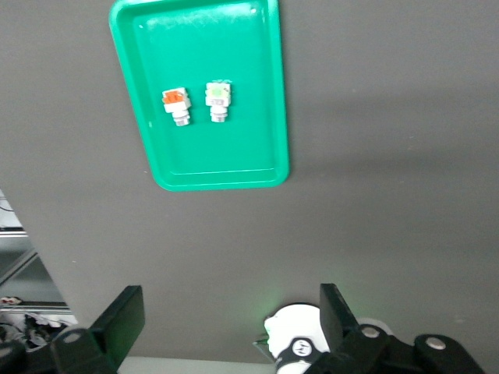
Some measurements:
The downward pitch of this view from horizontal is 61 degrees.
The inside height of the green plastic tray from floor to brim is 3 cm.
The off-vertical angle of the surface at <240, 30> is 89 degrees.
